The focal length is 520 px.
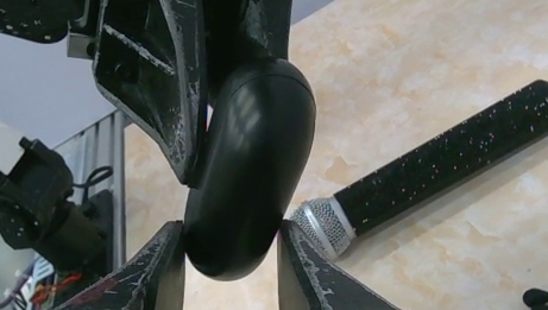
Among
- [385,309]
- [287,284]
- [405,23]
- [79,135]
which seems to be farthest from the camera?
[79,135]

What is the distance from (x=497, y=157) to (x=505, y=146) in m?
0.010

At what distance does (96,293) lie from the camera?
9.0cm

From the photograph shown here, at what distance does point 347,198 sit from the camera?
0.402m

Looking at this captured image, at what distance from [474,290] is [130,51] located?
27.8 centimetres

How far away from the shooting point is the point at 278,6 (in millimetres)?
178

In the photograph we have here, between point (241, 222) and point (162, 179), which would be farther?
point (162, 179)

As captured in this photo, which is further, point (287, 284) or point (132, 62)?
point (132, 62)

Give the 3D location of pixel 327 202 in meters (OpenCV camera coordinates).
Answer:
(0.041, 0.037, 0.402)

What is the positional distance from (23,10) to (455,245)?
0.326 meters

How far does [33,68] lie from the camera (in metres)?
0.748

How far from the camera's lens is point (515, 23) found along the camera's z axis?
52.6cm

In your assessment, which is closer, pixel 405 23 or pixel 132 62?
pixel 132 62

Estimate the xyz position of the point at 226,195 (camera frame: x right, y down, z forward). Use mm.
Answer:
(-12, 10, 128)

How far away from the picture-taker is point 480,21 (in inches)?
21.81

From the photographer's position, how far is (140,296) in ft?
0.287

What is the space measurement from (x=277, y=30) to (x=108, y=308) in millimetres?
118

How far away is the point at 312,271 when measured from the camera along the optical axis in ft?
0.334

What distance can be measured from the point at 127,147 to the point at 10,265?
217mm

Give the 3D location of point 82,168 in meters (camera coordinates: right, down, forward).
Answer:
(-0.279, 0.019, 0.733)

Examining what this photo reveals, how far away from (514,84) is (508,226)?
0.155 meters

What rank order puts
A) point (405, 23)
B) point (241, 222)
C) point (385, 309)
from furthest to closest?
point (405, 23), point (241, 222), point (385, 309)

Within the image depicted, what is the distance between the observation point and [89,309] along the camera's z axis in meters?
0.081
